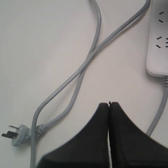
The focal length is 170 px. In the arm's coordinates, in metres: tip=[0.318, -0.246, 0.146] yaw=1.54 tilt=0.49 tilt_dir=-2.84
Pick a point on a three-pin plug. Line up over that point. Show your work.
Three-pin plug: at (15, 134)
Going straight down, the gripper lands at: (125, 105)
Error right in the image: about -0.182 m
Error up in the image: about -0.049 m
Image right, in the arm's axes = (cos(yaw), sin(yaw)) = (cos(1.54), sin(1.54)) = (0.031, 1.000)
Image up, in the arm's axes = (-sin(yaw), cos(yaw)) = (-1.000, 0.031)
Move = error right * image right + error up * image up = -0.182 * (0.031, 1.000) + (-0.049) * (-1.000, 0.031) = (0.043, -0.184) m
New position = tip + move = (0.318, -0.246) + (0.043, -0.184) = (0.361, -0.430) m
Distance to move = sqrt(0.043^2 + (-0.184)^2) = 0.189 m
Lined up already (within 0.02 m)? 0.189 >= 0.02, so no
